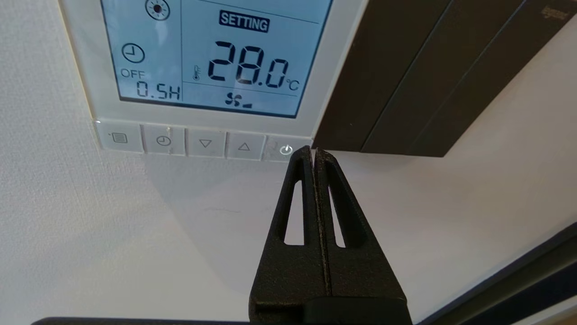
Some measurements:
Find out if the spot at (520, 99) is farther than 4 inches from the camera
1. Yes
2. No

1

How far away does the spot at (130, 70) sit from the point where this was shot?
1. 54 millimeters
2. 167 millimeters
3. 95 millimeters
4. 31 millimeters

3

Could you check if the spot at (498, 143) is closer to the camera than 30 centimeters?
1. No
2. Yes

2

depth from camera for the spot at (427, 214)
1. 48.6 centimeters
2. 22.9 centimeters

2

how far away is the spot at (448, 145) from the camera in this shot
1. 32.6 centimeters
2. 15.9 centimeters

2

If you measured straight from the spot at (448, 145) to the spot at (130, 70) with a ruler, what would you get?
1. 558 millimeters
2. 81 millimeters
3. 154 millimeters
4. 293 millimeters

3

